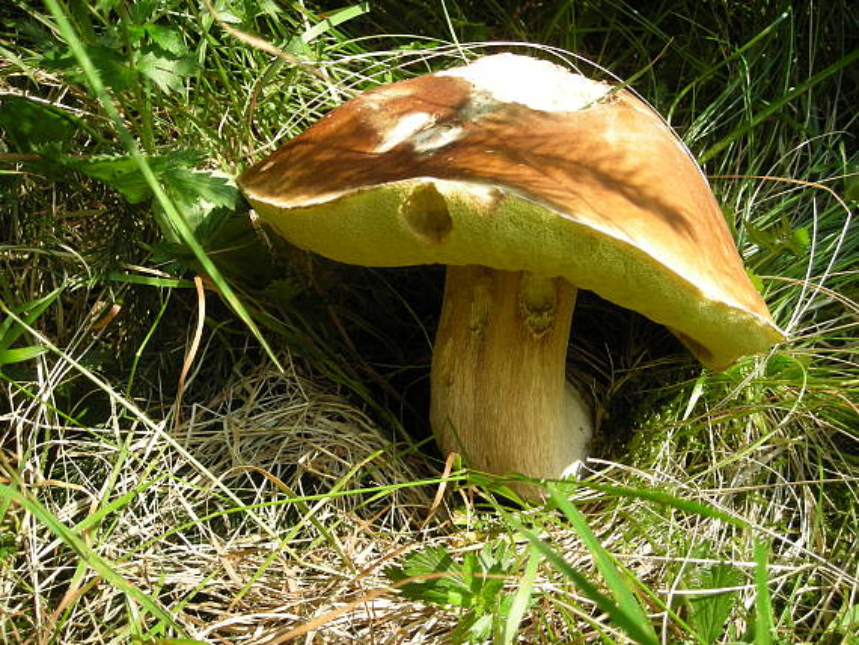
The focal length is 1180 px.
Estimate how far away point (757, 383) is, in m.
0.379
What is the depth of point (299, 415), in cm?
37.1
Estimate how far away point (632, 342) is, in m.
0.410
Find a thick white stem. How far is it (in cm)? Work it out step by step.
Pixel: (507, 374)
Edge pixels: (489, 269), (525, 473)
Apparent span = √((525 − 489)² + (473 − 269)²) = 207 px
True span ≈ 6.4 cm
Depth = focal length × true span / apparent span = 1180 × 6.4 / 207 = 36.5 cm
